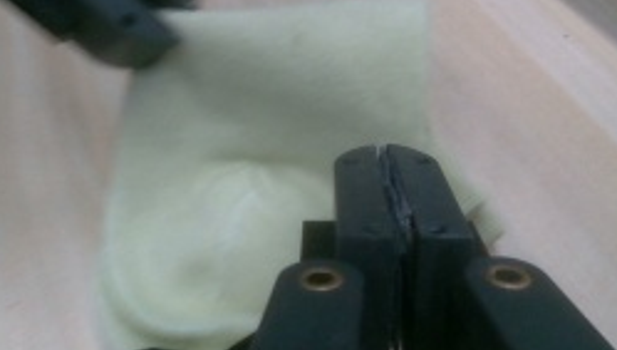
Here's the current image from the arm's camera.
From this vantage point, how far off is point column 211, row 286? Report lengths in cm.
11.3 cm
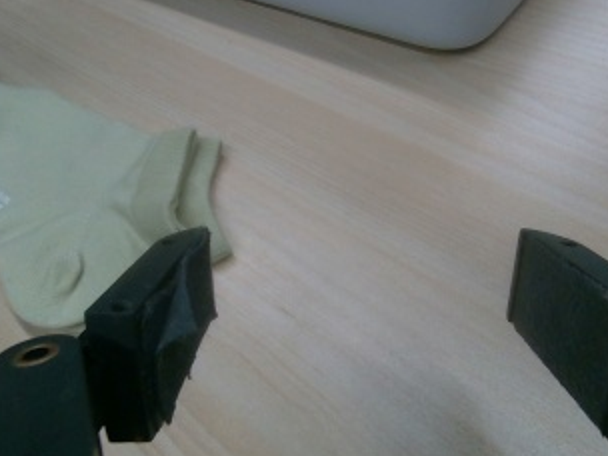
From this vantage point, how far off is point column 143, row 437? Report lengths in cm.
7.0 cm
